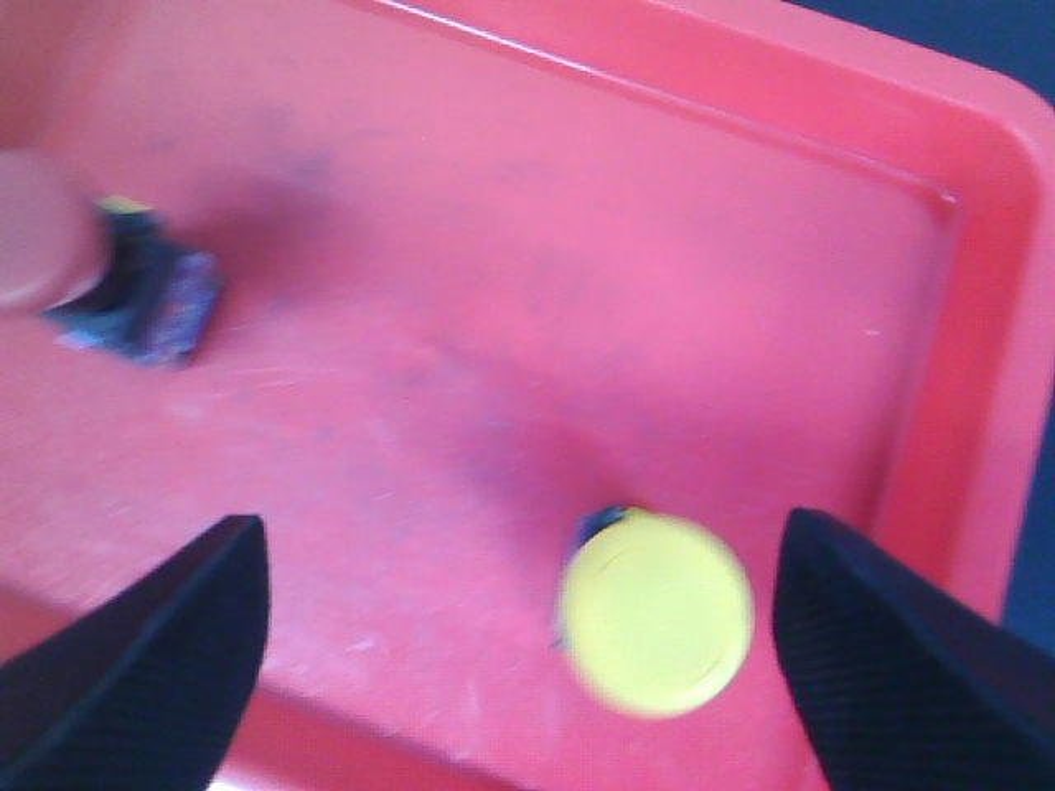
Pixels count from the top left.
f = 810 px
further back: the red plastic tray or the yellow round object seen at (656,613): The red plastic tray
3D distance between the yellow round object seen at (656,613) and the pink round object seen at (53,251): 151mm
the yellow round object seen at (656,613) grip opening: 38mm
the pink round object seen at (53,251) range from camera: 180mm
